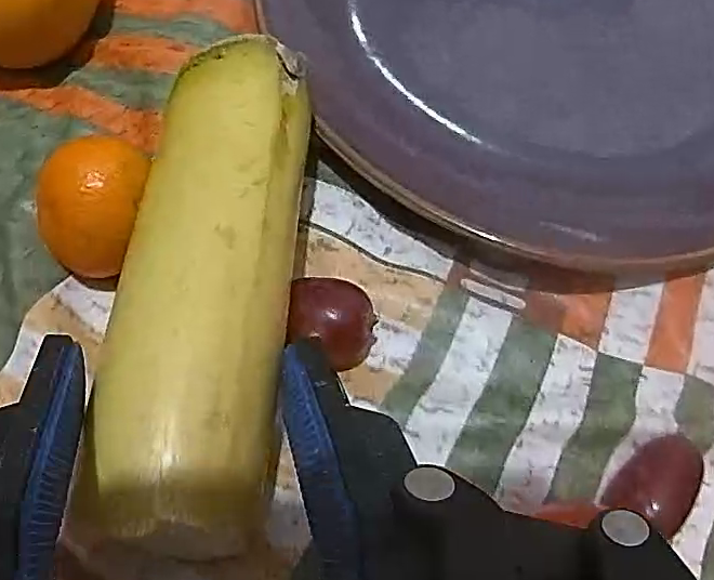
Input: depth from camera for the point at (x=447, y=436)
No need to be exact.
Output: approx. 14 centimeters
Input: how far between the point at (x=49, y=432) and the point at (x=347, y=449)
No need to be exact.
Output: approx. 4 centimeters
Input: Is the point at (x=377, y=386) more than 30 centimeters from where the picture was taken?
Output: nope
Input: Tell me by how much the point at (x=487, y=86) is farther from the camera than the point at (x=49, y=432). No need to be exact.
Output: approx. 10 centimeters
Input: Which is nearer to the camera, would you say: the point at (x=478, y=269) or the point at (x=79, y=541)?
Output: the point at (x=79, y=541)
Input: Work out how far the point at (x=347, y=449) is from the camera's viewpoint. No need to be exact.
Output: approx. 9 centimeters
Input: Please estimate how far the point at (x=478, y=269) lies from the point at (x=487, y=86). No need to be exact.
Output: approx. 6 centimeters
